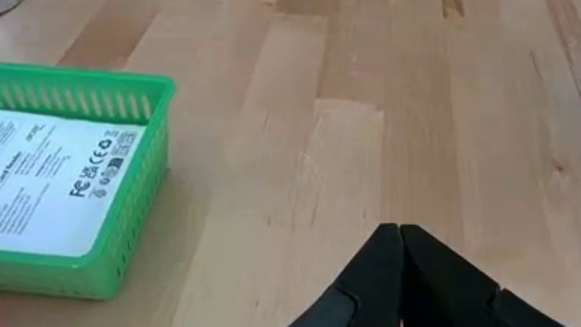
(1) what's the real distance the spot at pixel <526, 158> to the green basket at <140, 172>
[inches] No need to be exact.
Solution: ~9 in
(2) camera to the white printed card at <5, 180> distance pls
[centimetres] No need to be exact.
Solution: ~25 cm
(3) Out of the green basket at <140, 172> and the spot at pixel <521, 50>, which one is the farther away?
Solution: the spot at pixel <521, 50>
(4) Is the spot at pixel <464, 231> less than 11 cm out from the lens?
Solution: no
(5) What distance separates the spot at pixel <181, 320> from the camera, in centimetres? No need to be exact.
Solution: ~23 cm
